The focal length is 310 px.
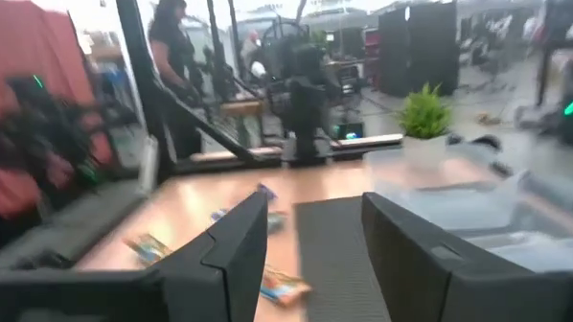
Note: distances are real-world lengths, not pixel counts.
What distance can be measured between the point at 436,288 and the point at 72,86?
353.7cm

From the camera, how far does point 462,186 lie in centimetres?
54.4

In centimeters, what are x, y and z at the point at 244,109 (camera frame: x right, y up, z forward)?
(-26.6, 33.1, 198.8)

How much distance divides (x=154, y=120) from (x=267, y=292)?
0.560 m

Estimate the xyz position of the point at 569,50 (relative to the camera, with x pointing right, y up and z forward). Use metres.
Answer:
(2.950, 1.152, 3.127)

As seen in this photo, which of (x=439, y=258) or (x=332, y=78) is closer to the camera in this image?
(x=439, y=258)

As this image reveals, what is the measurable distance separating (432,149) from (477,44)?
4.713 meters

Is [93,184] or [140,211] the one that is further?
[93,184]

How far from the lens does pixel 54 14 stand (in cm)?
274.2

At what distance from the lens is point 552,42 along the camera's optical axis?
3.284 metres

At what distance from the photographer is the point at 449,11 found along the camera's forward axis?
4223mm

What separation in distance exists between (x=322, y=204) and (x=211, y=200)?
22.8cm

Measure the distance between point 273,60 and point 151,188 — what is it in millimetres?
395

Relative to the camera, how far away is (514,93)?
4204mm

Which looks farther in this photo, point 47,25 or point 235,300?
point 47,25

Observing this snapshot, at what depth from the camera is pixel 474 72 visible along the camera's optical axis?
442.8cm

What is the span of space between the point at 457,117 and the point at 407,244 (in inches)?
188.52

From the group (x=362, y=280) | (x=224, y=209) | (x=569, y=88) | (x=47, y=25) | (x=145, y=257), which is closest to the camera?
(x=362, y=280)

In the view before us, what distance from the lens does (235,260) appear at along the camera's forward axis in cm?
6.1

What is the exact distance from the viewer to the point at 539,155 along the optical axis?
2758 mm

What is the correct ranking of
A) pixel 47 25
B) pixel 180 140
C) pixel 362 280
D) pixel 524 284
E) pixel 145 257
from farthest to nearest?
pixel 47 25 → pixel 180 140 → pixel 145 257 → pixel 362 280 → pixel 524 284

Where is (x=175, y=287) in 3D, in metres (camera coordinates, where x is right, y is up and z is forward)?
(-0.012, -0.014, 0.035)

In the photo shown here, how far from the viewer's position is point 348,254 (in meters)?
0.405
